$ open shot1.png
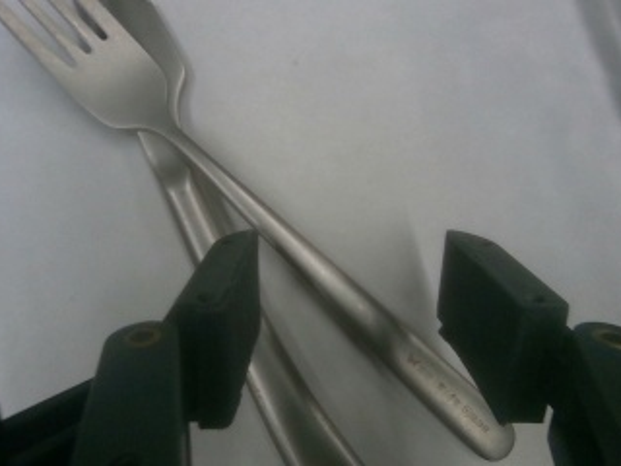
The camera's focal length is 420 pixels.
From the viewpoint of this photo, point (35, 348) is 11.5 centimetres away.
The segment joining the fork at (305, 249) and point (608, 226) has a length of 8.9 centimetres.
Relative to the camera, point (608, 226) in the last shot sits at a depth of 12.3 centimetres.
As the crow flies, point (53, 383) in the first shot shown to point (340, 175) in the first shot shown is 9.8 centimetres.
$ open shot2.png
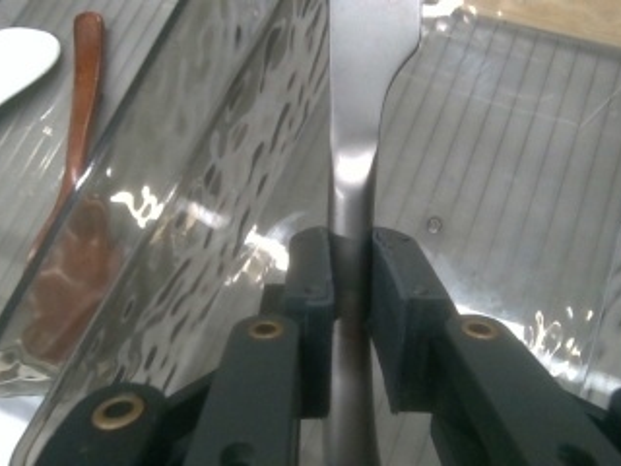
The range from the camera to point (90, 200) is 12.5 centimetres.
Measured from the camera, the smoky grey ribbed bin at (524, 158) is 19.5 centimetres away.
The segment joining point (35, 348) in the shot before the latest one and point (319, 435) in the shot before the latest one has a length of 8.1 centimetres.
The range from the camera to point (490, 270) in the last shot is 18.0 centimetres.
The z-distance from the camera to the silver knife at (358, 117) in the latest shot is 8.6 centimetres.
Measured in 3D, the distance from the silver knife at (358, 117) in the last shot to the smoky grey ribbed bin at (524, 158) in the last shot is 14.2 centimetres.
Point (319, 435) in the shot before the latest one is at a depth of 11.0 centimetres.
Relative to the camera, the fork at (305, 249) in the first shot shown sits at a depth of 11.8 centimetres.
